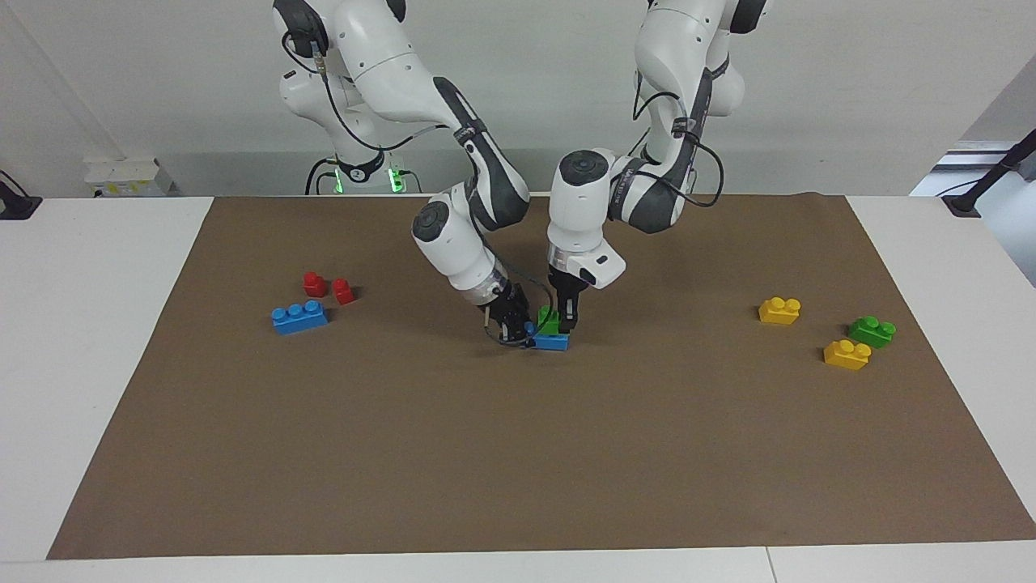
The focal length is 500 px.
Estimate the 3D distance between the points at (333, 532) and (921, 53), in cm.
220.7
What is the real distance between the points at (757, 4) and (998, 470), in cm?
90.7
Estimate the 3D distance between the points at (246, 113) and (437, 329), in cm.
127.3
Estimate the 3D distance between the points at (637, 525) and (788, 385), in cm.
40.9
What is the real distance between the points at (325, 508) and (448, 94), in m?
0.692
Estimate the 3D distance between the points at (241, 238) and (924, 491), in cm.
144.0
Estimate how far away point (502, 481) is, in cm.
84.3
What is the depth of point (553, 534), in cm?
79.3
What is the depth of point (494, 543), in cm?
78.6
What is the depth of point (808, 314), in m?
1.038
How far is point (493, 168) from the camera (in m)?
0.792
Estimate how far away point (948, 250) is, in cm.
117.6
